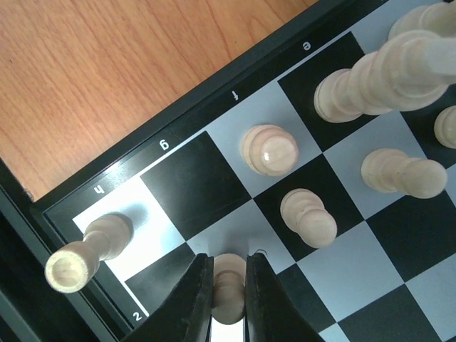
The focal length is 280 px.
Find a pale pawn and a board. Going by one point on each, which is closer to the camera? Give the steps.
Pale pawn: pixel (388, 171), depth ~ 9.1 cm
Board: pixel (380, 285), depth ~ 11.1 cm
Compare the depths: 9.1 < 11.1
Closer to the camera: pale pawn
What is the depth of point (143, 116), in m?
0.121
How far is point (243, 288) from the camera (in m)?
0.089
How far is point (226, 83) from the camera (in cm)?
10.3
